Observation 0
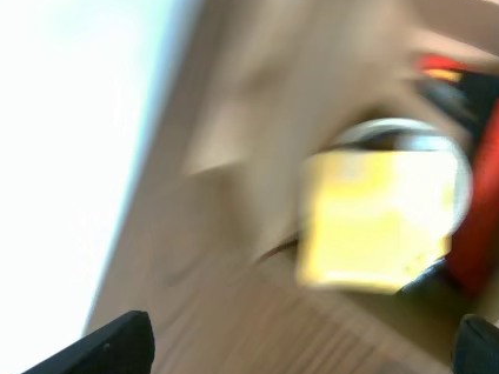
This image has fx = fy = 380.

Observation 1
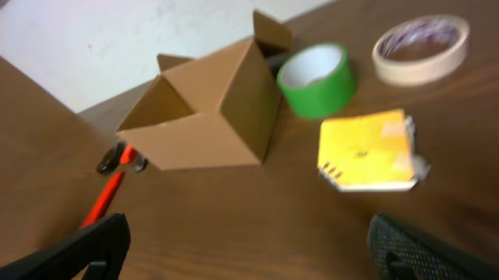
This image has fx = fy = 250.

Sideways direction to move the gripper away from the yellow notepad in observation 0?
Left.
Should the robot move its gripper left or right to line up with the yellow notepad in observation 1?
Right.
